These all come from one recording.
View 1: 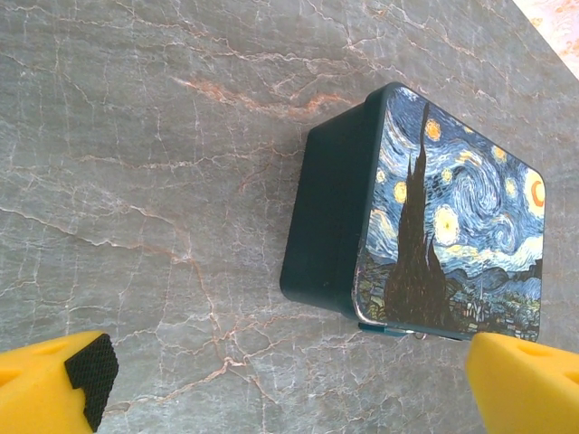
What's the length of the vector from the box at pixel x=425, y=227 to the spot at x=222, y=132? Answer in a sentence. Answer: From the box at pixel x=425, y=227 to the spot at x=222, y=132 it is 0.131 m.
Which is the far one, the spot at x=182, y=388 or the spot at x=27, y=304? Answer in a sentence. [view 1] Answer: Of the pair the spot at x=182, y=388 and the spot at x=27, y=304, the one farther out is the spot at x=182, y=388.
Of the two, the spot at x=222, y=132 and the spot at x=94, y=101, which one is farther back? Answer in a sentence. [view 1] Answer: Depth comparison of the spot at x=222, y=132 and the spot at x=94, y=101: the farther is the spot at x=222, y=132.
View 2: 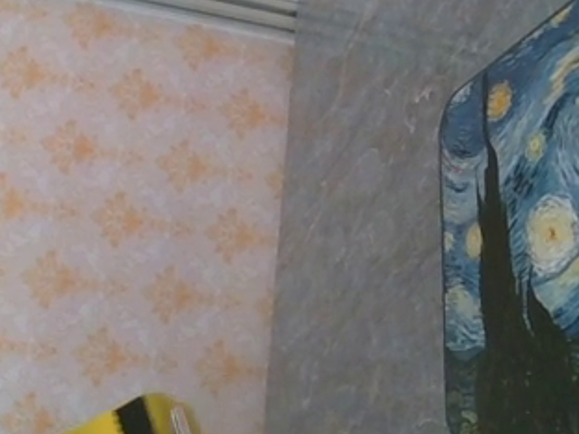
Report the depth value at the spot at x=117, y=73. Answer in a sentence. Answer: Relative to the camera, the spot at x=117, y=73 sits at a depth of 0.786 m.
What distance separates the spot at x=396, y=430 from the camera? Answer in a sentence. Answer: From the lens, the spot at x=396, y=430 is about 0.441 m away.
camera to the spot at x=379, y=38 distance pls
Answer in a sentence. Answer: The camera sees the spot at x=379, y=38 at a depth of 0.551 m.
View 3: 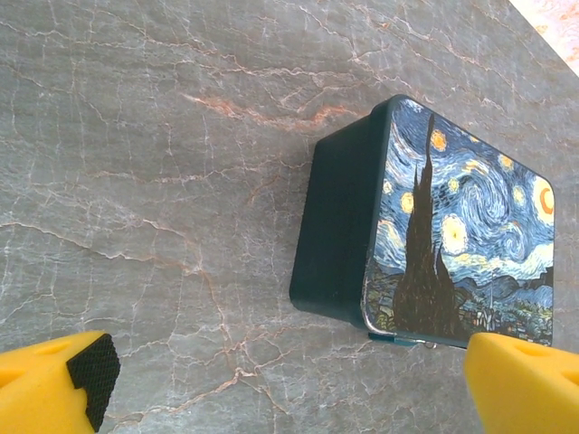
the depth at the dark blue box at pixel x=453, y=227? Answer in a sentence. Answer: The camera sees the dark blue box at pixel x=453, y=227 at a depth of 0.204 m.
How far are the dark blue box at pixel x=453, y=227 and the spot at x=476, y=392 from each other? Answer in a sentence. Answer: The dark blue box at pixel x=453, y=227 and the spot at x=476, y=392 sit about 0.130 m from each other.
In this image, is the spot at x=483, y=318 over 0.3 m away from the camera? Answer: No.
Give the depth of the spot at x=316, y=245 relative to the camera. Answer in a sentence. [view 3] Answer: The photo places the spot at x=316, y=245 at a depth of 0.215 m.
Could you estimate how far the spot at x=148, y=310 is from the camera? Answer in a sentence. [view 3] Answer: Along the camera's viewing axis, the spot at x=148, y=310 is 0.189 m out.
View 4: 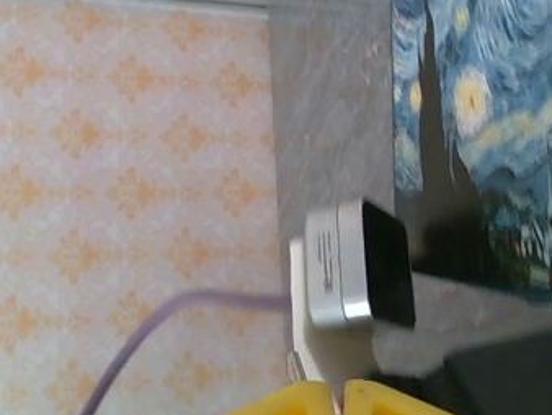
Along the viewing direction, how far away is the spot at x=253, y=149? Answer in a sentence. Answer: The depth of the spot at x=253, y=149 is 0.813 m.
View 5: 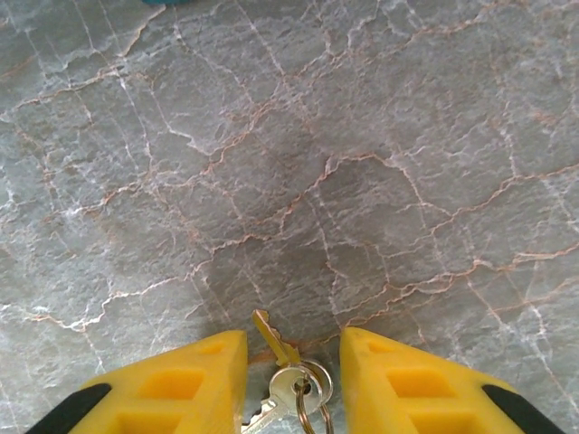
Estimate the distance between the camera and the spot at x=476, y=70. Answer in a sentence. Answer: The spot at x=476, y=70 sits 0.083 m from the camera.
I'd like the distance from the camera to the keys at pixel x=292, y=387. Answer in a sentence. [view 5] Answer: From where the picture was taken, the keys at pixel x=292, y=387 are about 0.094 m away.
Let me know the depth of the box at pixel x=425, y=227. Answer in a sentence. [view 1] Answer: Looking through the camera, the box at pixel x=425, y=227 is about 0.193 m away.
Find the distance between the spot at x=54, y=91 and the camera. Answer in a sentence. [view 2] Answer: The z-distance from the camera to the spot at x=54, y=91 is 0.761 m.
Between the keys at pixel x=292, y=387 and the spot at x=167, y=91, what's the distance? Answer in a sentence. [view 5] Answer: Taking depth into account, the keys at pixel x=292, y=387 and the spot at x=167, y=91 are 0.084 m apart.
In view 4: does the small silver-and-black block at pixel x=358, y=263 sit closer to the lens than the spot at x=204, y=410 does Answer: Yes.
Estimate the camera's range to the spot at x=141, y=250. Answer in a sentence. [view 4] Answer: The camera is separated from the spot at x=141, y=250 by 0.763 m.
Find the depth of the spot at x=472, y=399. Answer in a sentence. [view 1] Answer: The depth of the spot at x=472, y=399 is 0.320 m.
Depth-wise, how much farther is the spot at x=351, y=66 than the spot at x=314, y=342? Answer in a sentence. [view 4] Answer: The depth gap between the spot at x=314, y=342 and the farther spot at x=351, y=66 is 0.302 m.
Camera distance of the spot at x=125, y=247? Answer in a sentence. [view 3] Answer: In camera coordinates, the spot at x=125, y=247 has a depth of 0.188 m.
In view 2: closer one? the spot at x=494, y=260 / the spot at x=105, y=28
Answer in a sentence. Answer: Between the spot at x=494, y=260 and the spot at x=105, y=28, the one more in the foreground is the spot at x=494, y=260.
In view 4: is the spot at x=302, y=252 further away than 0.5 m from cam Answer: No.
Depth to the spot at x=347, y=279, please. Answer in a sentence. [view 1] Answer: From where the picture was taken, the spot at x=347, y=279 is about 0.169 m away.
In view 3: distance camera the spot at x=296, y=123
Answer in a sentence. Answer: The distance from the camera to the spot at x=296, y=123 comes out to 0.250 m.
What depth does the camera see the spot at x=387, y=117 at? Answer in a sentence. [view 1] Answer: The camera sees the spot at x=387, y=117 at a depth of 0.184 m.
